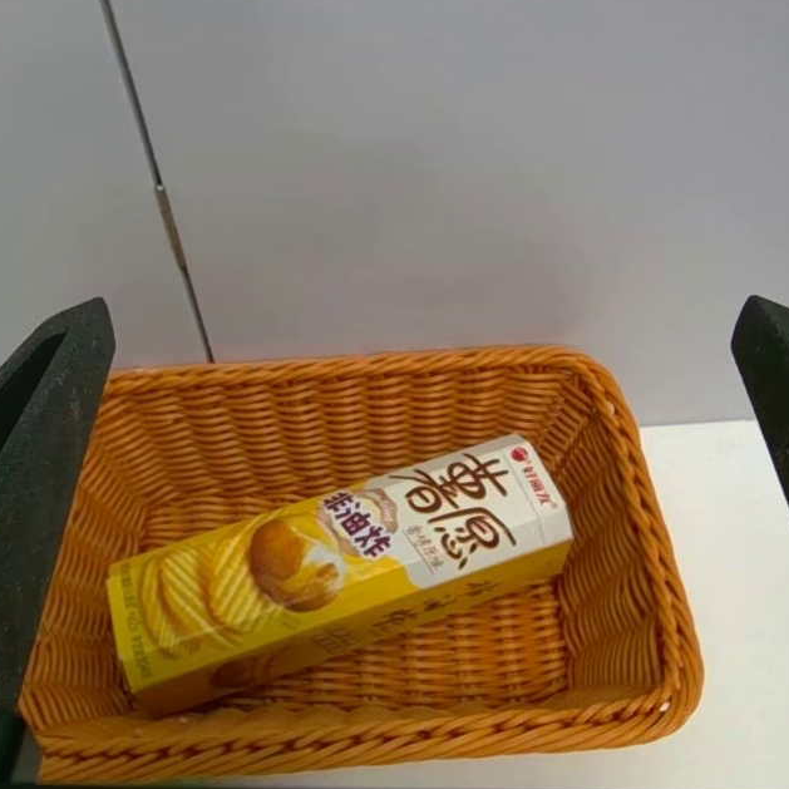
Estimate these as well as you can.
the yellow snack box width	7.5 cm
